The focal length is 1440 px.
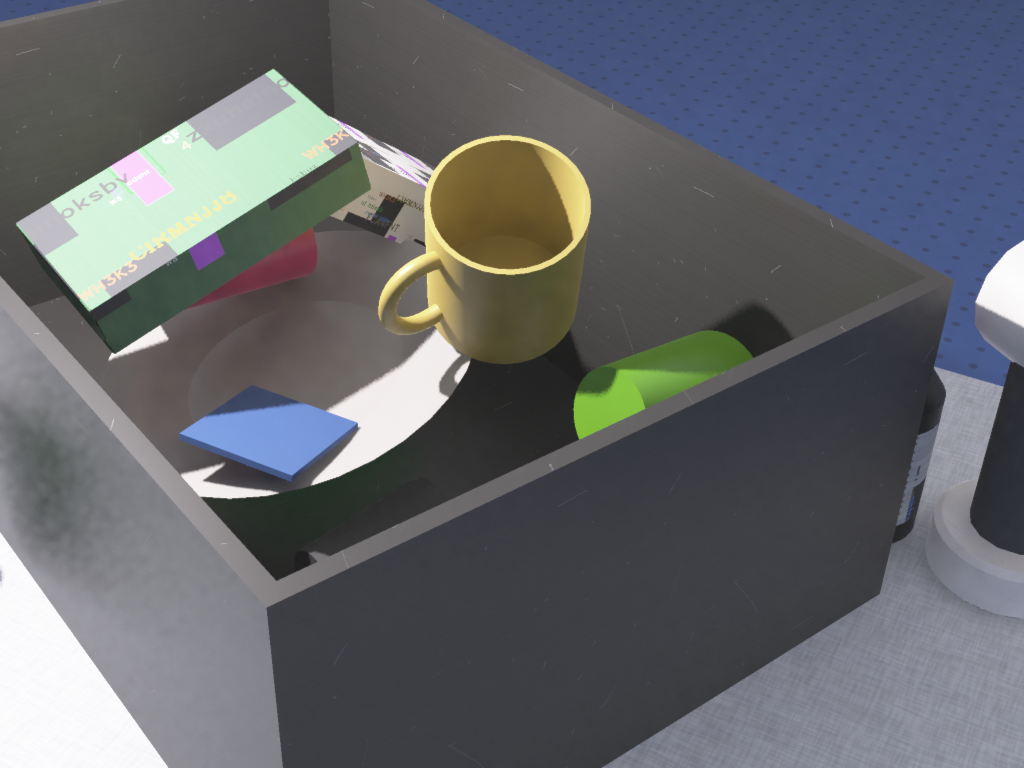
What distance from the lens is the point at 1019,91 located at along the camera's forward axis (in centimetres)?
295.9

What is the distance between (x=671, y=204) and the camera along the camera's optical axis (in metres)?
0.876

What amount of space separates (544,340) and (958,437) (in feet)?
1.134

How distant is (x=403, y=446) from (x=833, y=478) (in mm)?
318

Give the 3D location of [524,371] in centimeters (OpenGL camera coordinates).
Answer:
(0.9, 0.9, -103.6)

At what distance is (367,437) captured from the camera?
0.803m

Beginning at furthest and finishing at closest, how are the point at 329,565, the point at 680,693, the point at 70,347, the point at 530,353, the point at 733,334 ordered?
the point at 70,347 > the point at 733,334 > the point at 530,353 > the point at 680,693 > the point at 329,565

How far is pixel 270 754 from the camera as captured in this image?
58.9 cm

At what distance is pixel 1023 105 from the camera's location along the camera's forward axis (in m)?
2.903

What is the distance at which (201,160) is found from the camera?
0.806 m

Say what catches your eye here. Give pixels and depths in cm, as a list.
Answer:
- mug (498, 228): 84.9 cm
- tile (269, 432): 79.3 cm

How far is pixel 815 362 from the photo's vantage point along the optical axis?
0.688m

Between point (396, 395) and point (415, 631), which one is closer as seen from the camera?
point (415, 631)

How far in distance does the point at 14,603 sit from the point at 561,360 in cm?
40.7

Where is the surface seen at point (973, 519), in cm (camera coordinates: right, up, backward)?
(27.6, -8.1, -85.9)

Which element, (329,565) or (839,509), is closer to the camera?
(329,565)

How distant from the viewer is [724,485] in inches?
27.16

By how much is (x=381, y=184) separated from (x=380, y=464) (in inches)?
7.43
